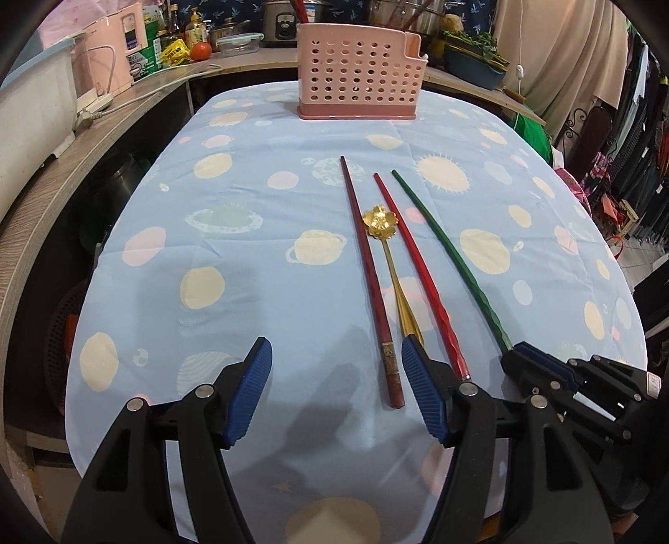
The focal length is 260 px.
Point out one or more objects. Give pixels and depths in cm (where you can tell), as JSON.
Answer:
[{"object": "bright red chopstick", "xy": [418, 268], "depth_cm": 18.2}, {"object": "dark planter", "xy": [473, 63]}, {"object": "dark red chopstick", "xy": [368, 272], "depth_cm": 17.7}, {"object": "pink perforated utensil holder", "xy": [356, 71], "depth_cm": 26.9}, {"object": "tomato", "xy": [201, 50]}, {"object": "pink appliance", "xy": [113, 50]}]

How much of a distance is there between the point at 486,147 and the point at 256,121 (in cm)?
34.8

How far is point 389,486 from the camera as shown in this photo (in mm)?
103

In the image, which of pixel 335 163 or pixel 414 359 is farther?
pixel 335 163

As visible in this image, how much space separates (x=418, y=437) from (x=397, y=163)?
0.26m

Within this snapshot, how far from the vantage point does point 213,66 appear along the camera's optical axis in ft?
1.40

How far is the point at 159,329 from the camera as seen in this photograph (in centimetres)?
14.2

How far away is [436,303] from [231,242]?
0.16 m

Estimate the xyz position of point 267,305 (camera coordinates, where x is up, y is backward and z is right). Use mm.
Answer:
(-22, -160, -43)

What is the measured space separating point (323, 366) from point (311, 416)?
0.03m

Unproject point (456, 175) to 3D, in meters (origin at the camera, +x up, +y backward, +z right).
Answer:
(0.110, -0.257, 0.139)

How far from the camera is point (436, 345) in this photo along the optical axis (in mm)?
151

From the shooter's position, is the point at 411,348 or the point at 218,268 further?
the point at 218,268

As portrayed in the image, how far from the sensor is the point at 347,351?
14.7 cm

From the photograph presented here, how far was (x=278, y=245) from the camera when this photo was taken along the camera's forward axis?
18.7 centimetres

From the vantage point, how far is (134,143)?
1.241 ft

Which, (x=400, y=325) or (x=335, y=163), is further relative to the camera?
(x=335, y=163)

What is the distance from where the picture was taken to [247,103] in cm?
35.6
